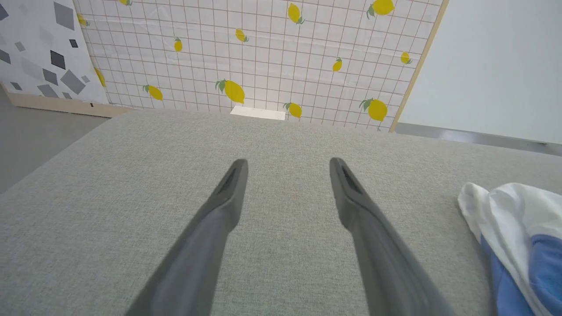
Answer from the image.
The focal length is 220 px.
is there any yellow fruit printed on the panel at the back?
Yes, there is.
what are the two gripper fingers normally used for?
They're used to grasp and hold objects.
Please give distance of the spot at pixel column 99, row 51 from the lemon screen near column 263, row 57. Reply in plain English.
The spot at pixel column 99, row 51 and the lemon screen near column 263, row 57 sit about 66cm from each other.
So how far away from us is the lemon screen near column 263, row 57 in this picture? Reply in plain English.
Along the camera's viewing axis, the lemon screen near column 263, row 57 is 80cm out.
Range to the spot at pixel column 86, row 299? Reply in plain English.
The estimated depth of the spot at pixel column 86, row 299 from the camera is 15cm.
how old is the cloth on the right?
I can't tell the cloth's age from a photo.
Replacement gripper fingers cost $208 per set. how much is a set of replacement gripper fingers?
A set costs $208.
